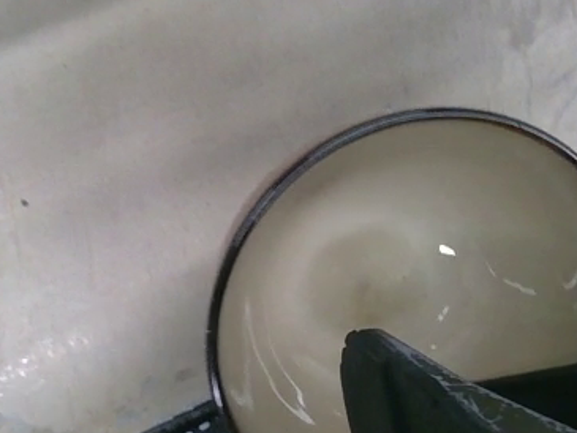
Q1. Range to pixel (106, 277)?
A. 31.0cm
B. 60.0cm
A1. A.

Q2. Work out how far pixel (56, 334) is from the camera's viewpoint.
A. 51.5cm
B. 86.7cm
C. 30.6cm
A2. C.

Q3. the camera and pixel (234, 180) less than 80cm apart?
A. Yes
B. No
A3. A.

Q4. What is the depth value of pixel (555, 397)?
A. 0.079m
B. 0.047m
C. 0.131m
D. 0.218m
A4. D.

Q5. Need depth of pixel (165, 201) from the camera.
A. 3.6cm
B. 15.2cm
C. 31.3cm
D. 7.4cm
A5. C.

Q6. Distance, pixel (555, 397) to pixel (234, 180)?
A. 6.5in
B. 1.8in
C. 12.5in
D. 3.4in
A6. A.

